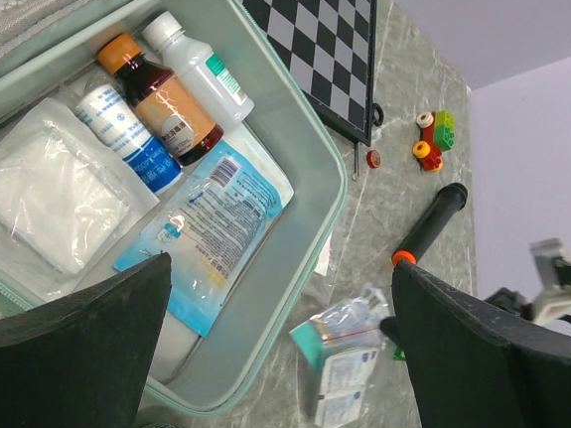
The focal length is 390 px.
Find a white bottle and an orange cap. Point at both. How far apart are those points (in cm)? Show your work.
White bottle: pixel (205, 76), depth: about 31.0 cm
Orange cap: pixel (116, 53), depth: about 27.1 cm
Offset across the image: about 5.3 cm
Depth offset = 31.0 - 27.1 = 3.9 cm
Distance = sqrt(offset across the image^2 + depth offset^2) = sqrt(5.3^2 + 3.9^2) = 6.6 cm
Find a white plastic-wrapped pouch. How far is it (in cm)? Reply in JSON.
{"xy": [60, 197], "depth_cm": 24.7}
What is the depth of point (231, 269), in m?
0.337
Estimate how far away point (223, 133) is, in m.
0.321
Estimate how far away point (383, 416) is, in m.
0.507
